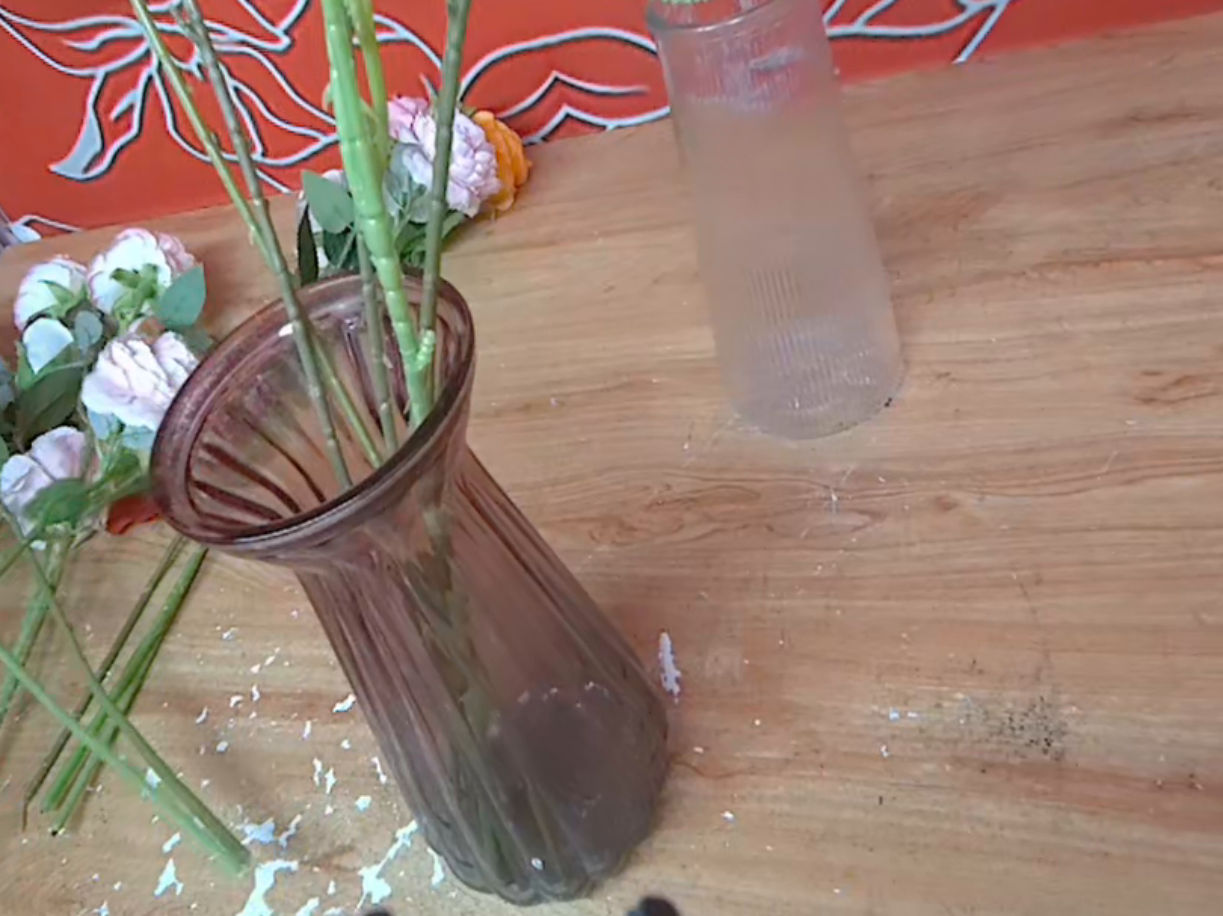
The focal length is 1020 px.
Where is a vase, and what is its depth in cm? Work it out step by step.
Position in the image: (515, 710)
Opposite edges: (264, 309), (560, 899)
Size in the image = sqrt((560 - 264)**2 + (899 - 309)**2) = 660 px
True size ~ 21.9 cm
Distance = focal length * true size / size in the image = 1020 * 21.9 / 660 = 33.8 cm
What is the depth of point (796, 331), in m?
0.455
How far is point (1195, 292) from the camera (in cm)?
46.4
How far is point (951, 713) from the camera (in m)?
0.375
